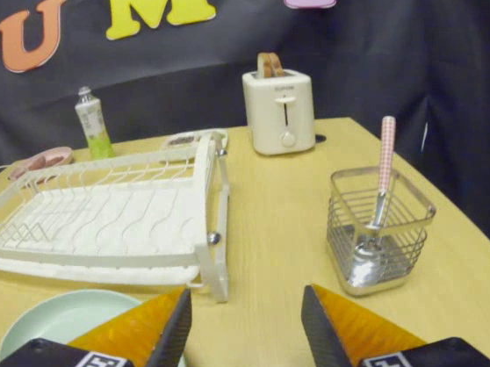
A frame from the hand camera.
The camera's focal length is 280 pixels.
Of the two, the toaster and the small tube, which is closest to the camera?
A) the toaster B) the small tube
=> A) the toaster
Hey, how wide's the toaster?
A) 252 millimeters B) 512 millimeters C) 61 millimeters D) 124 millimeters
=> D) 124 millimeters
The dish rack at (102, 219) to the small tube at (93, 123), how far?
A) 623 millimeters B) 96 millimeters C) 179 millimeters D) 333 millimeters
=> D) 333 millimeters
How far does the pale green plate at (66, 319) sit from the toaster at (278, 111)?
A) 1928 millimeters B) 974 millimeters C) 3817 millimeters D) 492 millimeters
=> D) 492 millimeters
